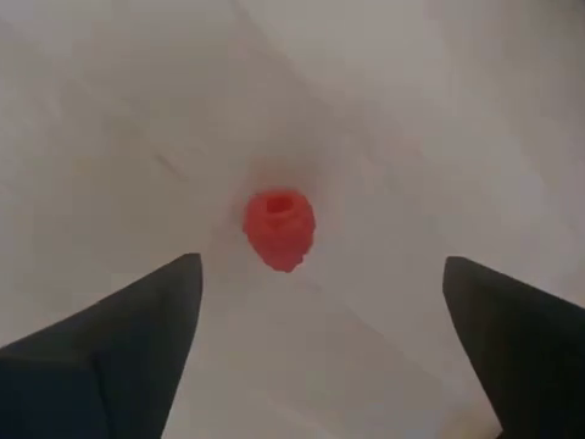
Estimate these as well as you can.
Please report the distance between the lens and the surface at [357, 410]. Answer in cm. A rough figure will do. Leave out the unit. 17
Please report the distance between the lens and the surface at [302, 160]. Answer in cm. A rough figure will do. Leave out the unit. 13
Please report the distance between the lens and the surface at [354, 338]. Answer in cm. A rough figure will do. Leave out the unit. 16
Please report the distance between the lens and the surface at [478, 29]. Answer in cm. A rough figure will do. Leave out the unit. 14
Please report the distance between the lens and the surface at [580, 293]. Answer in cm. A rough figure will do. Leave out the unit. 20
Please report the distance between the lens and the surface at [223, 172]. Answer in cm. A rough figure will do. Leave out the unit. 13
